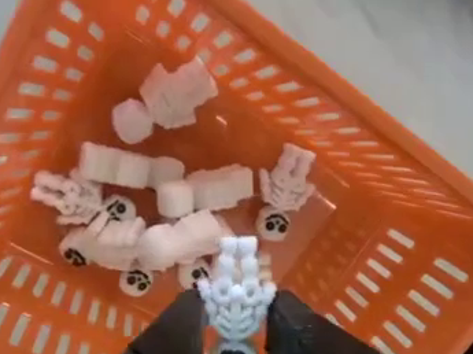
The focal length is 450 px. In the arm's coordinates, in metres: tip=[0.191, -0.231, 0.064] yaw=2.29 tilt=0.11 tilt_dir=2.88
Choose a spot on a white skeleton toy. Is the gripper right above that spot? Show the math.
White skeleton toy: pixel (233, 305)
Where the gripper would land: (244, 318)
Gap right in the picture ≈ -0.004 m
Gap up in the picture ≈ 0.006 m
Picture right, in the arm's axes = (cos(yaw), sin(yaw)) = (cos(2.29), sin(2.29)) = (-0.659, 0.752)
Picture up, in the arm's axes = (-sin(yaw), cos(yaw)) = (-0.752, -0.659)
Move = gap right · picture right + gap up · picture up = -0.004 · (-0.659, 0.752) + 0.006 · (-0.752, -0.659) = (-0.002, -0.007) m
New position = tip + move = (0.191, -0.231) + (-0.002, -0.007) = (0.189, -0.238) m
Distance to move = √((-0.002)² + (-0.007)²) = 0.007 m
Lined up (within 0.02 m)? 0.007 < 0.02, so yes
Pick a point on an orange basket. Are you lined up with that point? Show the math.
Orange basket: pixel (410, 276)
Where the gripper would land: (244, 318)
Gap right in the picture ≈ 0.069 m
Gap up in the picture ≈ -0.009 m, ignoring height (the point only appears above the landing spot because of the viewpoint)
Picture right, in the arm's axes = (cos(yaw), sin(yaw)) = (cos(2.29), sin(2.29)) = (-0.659, 0.752)
Picture up, in the arm's axes = (-sin(yaw), cos(yaw)) = (-0.752, -0.659)
Move = gap right · picture right + gap up · picture up = 0.069 · (-0.659, 0.752) + (-0.009) · (-0.752, -0.659) = (-0.039, 0.058) m
New position = tip + move = (0.191, -0.231) + (-0.039, 0.058) = (0.152, -0.173) m
Distance to move = √((-0.039)² + 0.058²) = 0.070 m
Lined up (within 0.02 m)? 0.070 ≥ 0.02, so no
